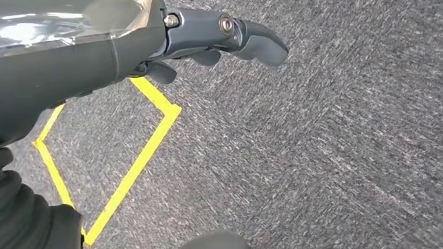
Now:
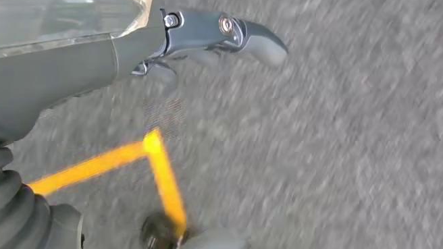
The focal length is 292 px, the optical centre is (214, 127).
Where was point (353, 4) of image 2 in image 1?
out of view
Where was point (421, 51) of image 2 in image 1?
out of view
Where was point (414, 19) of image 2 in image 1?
out of view
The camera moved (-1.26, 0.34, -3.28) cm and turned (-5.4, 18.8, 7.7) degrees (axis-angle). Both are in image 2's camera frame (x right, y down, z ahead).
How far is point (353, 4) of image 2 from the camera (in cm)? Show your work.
Match in image 1: out of view, so can't triangulate
Estimated depth: about 17.3 cm
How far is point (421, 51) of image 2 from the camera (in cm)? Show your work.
Match in image 1: out of view, so can't triangulate
Estimated depth: about 16.4 cm
